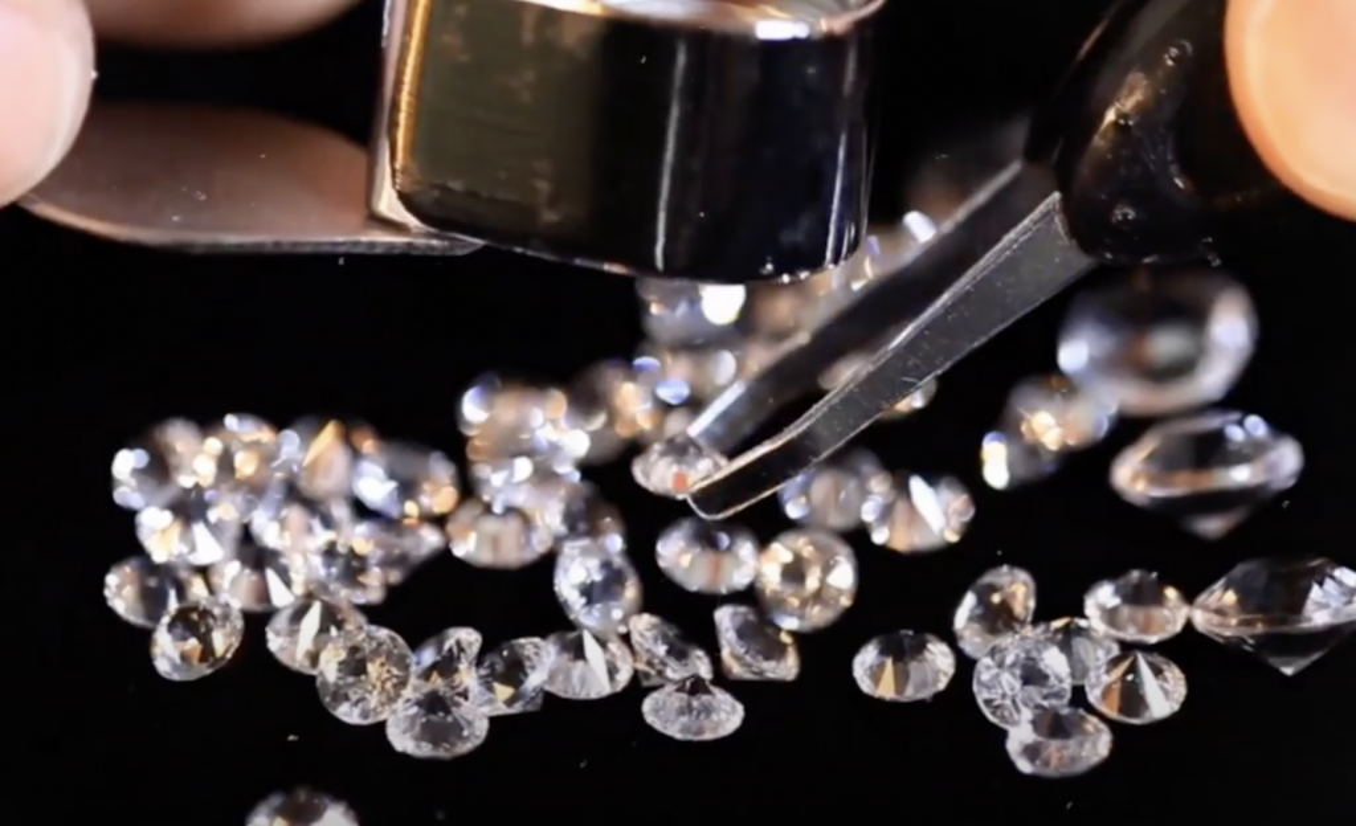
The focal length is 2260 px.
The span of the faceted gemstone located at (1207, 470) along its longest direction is 0.4 inches.
